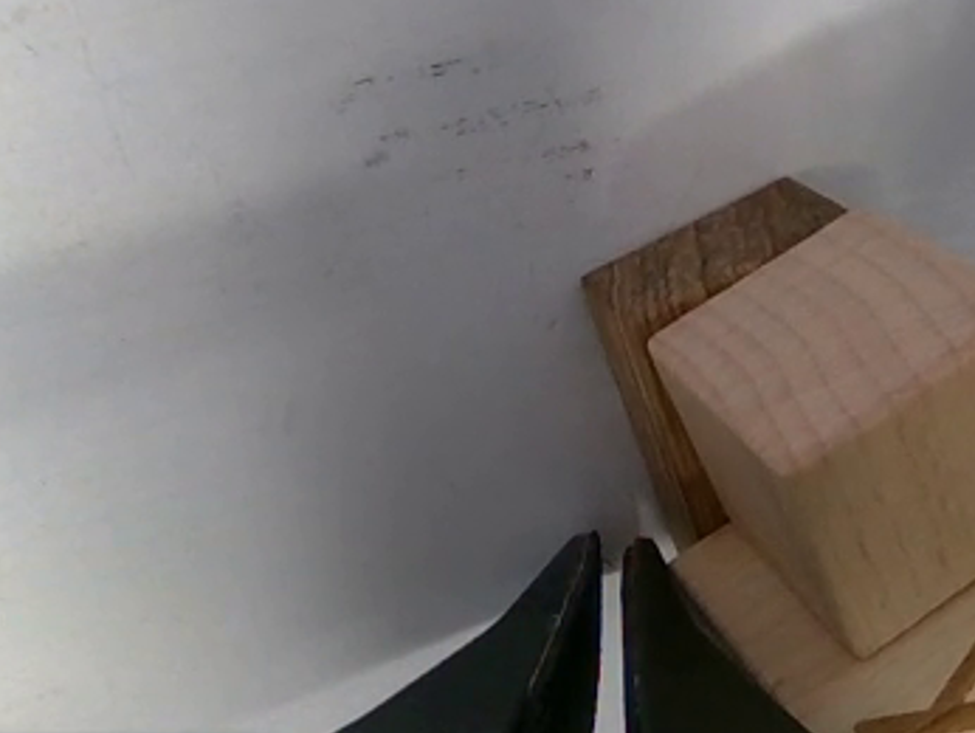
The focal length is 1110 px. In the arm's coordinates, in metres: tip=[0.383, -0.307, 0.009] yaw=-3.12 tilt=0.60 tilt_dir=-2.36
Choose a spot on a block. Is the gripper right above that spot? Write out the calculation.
Block: pixel (863, 390)
Going straight down, the gripper lands at: (597, 539)
Error right in the image ≈ 0.009 m
Error up in the image ≈ 0.040 m
Image right, in the arm's axes = (cos(yaw), sin(yaw)) = (cos(-3.12), sin(-3.12)) = (-1.000, -0.022)
Image up, in the arm's axes = (-sin(yaw), cos(yaw)) = (0.022, -1.000)
Move = error right * image right + error up * image up = 0.009 * (-1.000, -0.022) + 0.040 * (0.022, -1.000) = (-0.008, -0.040) m
Goal = tip + move = (0.383, -0.307) + (-0.008, -0.040) = (0.375, -0.347) m
Length of the move = sqrt((-0.008)^2 + (-0.040)^2) = 0.041 m
Lined up (within 0.02 m)? 0.041 >= 0.02, so no
